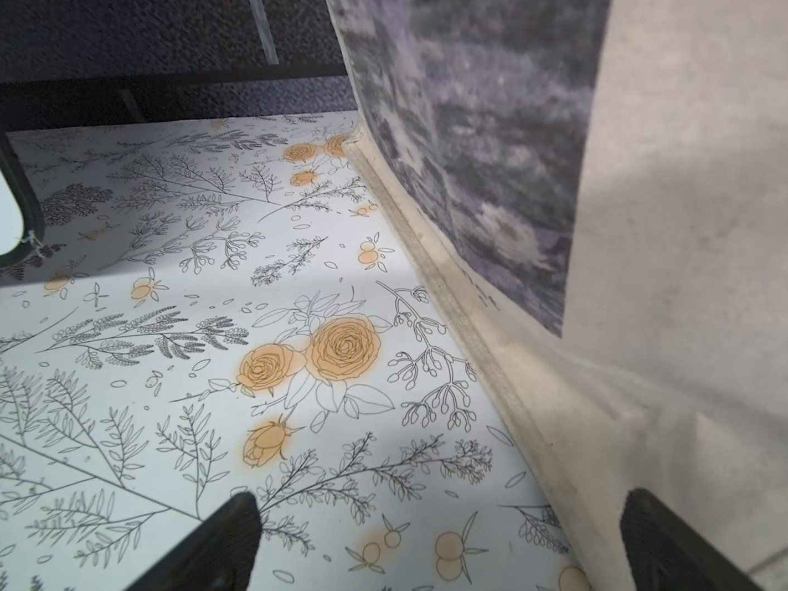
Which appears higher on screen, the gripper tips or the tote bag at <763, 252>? In the 2D image, the tote bag at <763, 252> appears higher than the gripper tips.
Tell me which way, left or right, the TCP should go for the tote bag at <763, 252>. I'm going with right.
